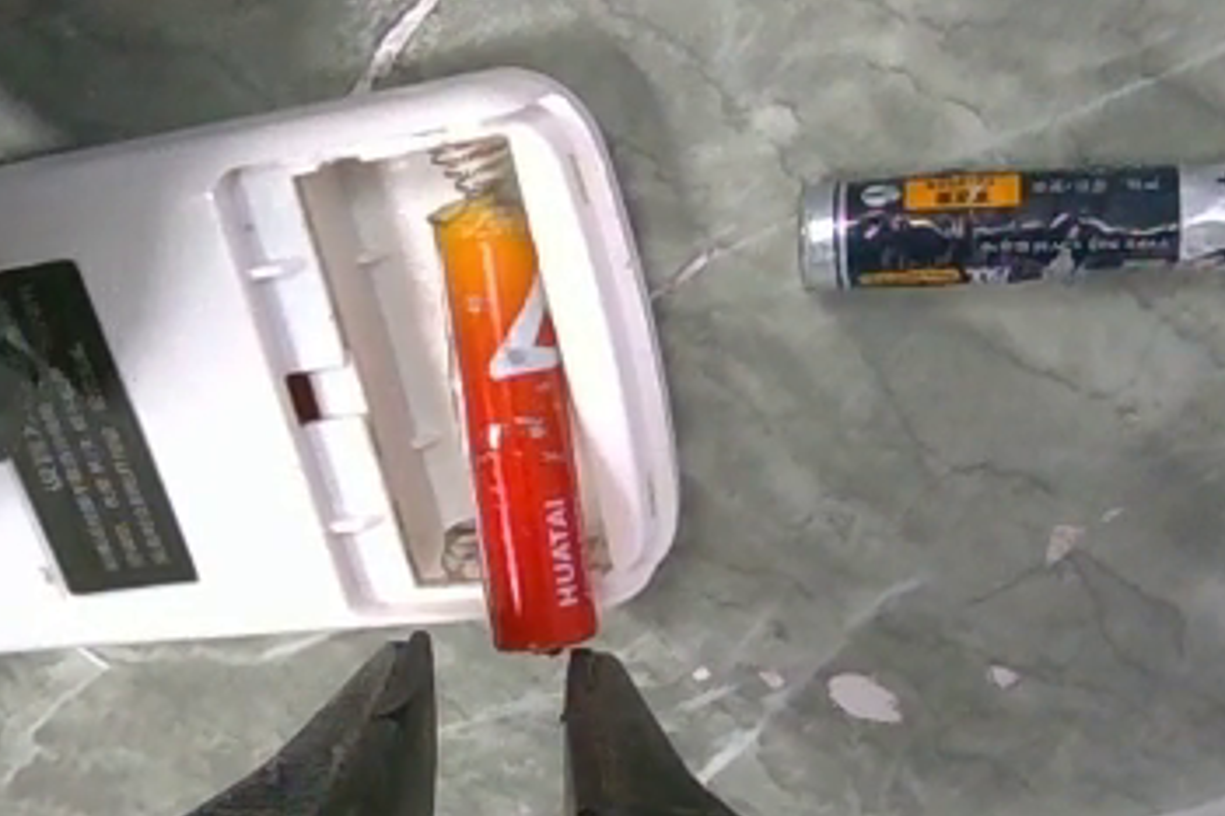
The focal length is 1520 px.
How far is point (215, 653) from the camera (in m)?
0.191
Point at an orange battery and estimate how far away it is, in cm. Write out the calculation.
Position in the image: (509, 369)
Endpoints: (486, 198), (549, 649)
Span in pixels = √((549 − 486)² + (649 − 198)²) = 455 px
Actual span ≈ 4.2 cm
Distance = focal length × actual span ÷ span in pixels = 1520 × 4.2 ÷ 455 = 14.0 cm
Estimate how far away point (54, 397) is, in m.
0.157
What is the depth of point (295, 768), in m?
0.109
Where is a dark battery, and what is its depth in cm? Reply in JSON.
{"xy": [1002, 222], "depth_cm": 13.4}
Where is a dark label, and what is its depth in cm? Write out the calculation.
Position in the image: (85, 457)
Endpoints: (8, 275), (138, 585)
Span in pixels = √((138 − 8)² + (585 − 275)²) = 336 px
Actual span ≈ 3.5 cm
Distance = focal length × actual span ÷ span in pixels = 1520 × 3.5 ÷ 336 = 15.8 cm
